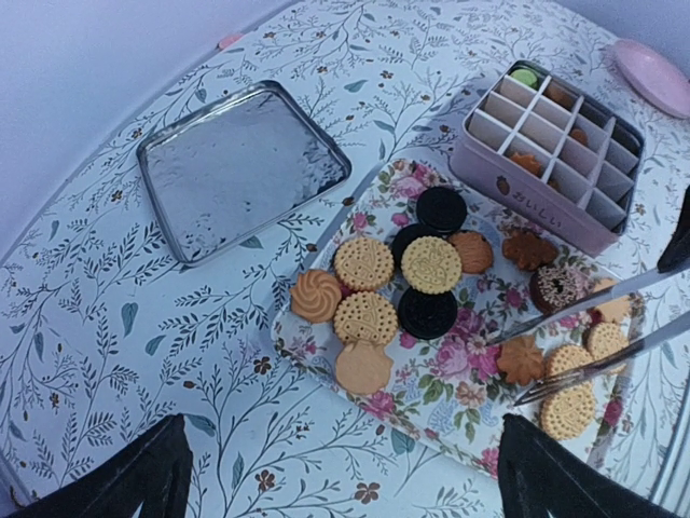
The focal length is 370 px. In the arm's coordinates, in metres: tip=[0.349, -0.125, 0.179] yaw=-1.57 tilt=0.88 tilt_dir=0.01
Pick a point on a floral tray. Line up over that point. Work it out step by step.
Floral tray: at (453, 405)
Going straight down, the gripper lands at: (346, 425)
Error right in the image ≈ 0.080 m
Error up in the image ≈ 0.012 m
Image right, in the arm's axes = (cos(yaw), sin(yaw)) = (cos(-1.57), sin(-1.57)) = (0.001, -1.000)
Image up, in the arm's axes = (-sin(yaw), cos(yaw)) = (1.000, 0.001)
Move = error right · image right + error up · image up = 0.080 · (0.001, -1.000) + 0.012 · (1.000, 0.001) = (0.012, -0.080) m
New position = tip + move = (0.349, -0.125) + (0.012, -0.080) = (0.361, -0.205) m
Distance to move = √(0.012² + (-0.080)²) = 0.081 m
Lined up to begin with (within 0.02 m)? 0.081 ≥ 0.02, so no
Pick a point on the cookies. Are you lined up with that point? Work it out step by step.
Cookies: at (431, 264)
Going straight down, the gripper lands at: (346, 425)
Error right in the image ≈ 0.066 m
Error up in the image ≈ 0.119 m
Image right, in the arm's axes = (cos(yaw), sin(yaw)) = (cos(-1.57), sin(-1.57)) = (0.001, -1.000)
Image up, in the arm's axes = (-sin(yaw), cos(yaw)) = (1.000, 0.001)
Move = error right · image right + error up · image up = 0.066 · (0.001, -1.000) + 0.119 · (1.000, 0.001) = (0.119, -0.066) m
New position = tip + move = (0.349, -0.125) + (0.119, -0.066) = (0.468, -0.191) m
Distance to move = √(0.119² + (-0.066)²) = 0.136 m
Lined up (within 0.02 m)? 0.136 ≥ 0.02, so no
